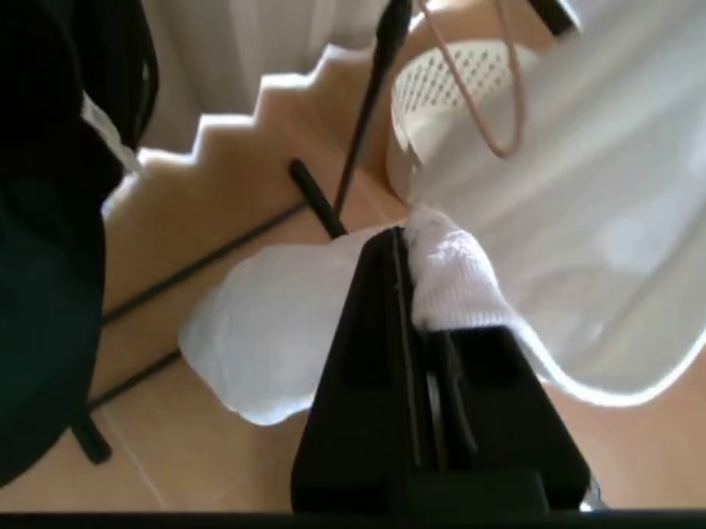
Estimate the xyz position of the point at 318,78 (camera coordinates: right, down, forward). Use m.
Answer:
(-0.099, -0.526, 1.363)

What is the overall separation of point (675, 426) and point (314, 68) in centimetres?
142.9

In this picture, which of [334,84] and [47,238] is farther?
[334,84]

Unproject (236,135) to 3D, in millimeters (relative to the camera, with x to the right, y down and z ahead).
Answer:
(-311, -341, 1286)

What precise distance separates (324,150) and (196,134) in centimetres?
33.2

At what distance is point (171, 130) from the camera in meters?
1.137

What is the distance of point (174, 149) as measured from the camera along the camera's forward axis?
1.220 m

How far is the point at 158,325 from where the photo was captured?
3.801 feet

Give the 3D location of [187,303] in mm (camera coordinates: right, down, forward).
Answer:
(-402, 95, 1178)

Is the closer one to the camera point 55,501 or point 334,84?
point 55,501

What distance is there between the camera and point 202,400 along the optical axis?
1144mm

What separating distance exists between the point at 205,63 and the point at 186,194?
1.079 feet

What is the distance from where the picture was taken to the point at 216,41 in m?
0.998

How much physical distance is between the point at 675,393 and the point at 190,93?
1.541 meters

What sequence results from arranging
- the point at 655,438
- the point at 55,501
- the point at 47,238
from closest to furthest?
the point at 47,238 → the point at 55,501 → the point at 655,438

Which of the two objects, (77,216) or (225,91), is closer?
(77,216)

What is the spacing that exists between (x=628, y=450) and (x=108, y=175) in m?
1.420

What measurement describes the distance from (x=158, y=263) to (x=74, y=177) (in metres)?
0.849

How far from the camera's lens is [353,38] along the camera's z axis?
133.6 centimetres

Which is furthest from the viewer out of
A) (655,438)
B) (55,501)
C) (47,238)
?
(655,438)

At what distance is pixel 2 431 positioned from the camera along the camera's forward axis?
0.397 metres

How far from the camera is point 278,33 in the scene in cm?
112.8

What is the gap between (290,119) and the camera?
4.340 feet
